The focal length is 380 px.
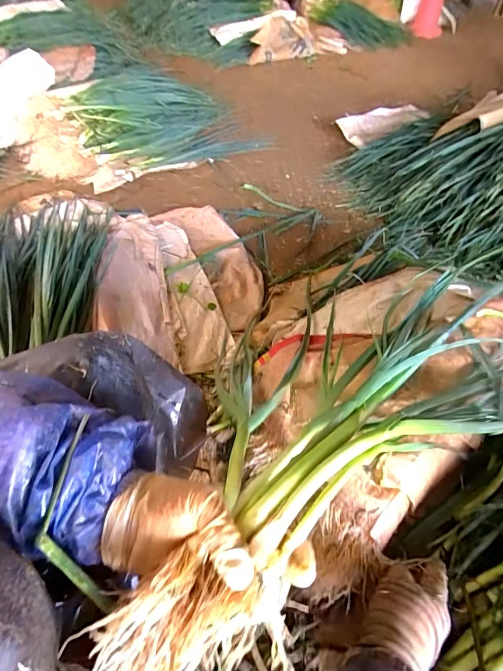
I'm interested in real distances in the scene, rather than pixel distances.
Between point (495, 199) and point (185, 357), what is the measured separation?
3.076 feet

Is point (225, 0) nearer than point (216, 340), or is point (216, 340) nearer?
point (216, 340)

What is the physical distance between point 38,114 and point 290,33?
155.8cm

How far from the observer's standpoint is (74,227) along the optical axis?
105.6cm

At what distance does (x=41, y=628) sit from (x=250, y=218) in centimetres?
113.7

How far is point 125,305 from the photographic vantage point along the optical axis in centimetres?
90.1

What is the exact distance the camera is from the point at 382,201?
4.157ft

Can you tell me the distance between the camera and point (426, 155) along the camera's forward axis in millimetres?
1195

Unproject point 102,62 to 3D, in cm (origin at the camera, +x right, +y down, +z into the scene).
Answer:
(-65.3, -119.2, 159.1)

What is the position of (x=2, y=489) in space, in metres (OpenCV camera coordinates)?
(-0.179, 0.109, 0.271)

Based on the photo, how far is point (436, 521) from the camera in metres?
0.52

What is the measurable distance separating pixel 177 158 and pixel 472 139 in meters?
0.97

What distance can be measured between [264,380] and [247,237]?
2.035ft

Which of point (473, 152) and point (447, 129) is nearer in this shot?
point (473, 152)

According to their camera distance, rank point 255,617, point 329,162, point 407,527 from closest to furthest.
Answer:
point 255,617, point 407,527, point 329,162

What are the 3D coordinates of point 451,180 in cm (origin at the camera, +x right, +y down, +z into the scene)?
(58.9, -45.9, 111.2)

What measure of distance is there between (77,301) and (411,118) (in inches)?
53.03

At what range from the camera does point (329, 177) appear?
1388 mm

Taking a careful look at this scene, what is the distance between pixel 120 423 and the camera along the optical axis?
32.3 cm

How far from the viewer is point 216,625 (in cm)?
23.8

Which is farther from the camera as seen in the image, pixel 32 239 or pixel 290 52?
pixel 290 52

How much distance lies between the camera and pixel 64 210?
1.11m

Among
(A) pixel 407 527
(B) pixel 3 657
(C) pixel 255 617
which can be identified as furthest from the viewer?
(A) pixel 407 527
